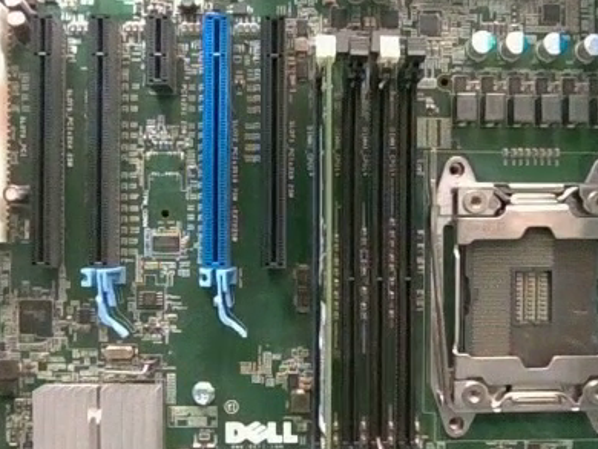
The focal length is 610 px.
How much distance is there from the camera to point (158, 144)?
22.4 centimetres

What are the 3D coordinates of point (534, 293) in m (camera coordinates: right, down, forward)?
(0.087, 0.026, 0.221)

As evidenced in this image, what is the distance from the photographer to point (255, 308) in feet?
0.728

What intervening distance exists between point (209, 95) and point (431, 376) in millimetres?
129

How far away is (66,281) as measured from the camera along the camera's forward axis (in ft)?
0.728

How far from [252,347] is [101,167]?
0.275 ft

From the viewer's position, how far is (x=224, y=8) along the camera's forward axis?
227 mm

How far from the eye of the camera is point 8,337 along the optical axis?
0.724 ft

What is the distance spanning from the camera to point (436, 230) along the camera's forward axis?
21.4 centimetres

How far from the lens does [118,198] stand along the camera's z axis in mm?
223

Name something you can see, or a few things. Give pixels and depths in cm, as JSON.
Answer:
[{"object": "motherboard", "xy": [189, 394], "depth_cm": 22.1}, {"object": "empty CPU socket", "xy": [535, 290], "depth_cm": 22.2}]

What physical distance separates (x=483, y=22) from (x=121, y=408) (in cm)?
19.4

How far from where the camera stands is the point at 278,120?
21.9 cm

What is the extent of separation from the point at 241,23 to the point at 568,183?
5.32 inches

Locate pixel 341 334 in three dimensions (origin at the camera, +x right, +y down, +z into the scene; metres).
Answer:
(0.015, 0.040, 0.220)
